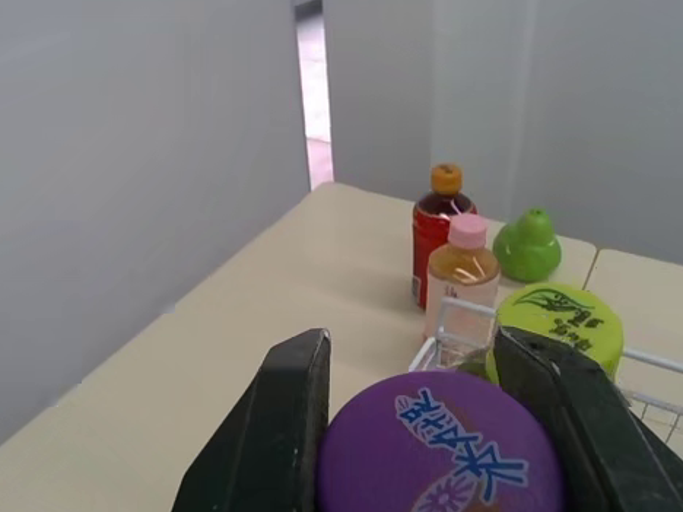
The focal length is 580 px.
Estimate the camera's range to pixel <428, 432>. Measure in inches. Approximately 3 inches.
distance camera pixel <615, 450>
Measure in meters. Pixel <615, 450> sits about 0.06 meters away.
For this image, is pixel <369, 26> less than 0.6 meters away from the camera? no
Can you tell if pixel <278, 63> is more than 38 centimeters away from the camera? yes
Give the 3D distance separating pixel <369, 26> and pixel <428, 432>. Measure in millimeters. It comes to 880 millimeters.
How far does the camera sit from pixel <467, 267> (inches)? Looks like 18 inches.
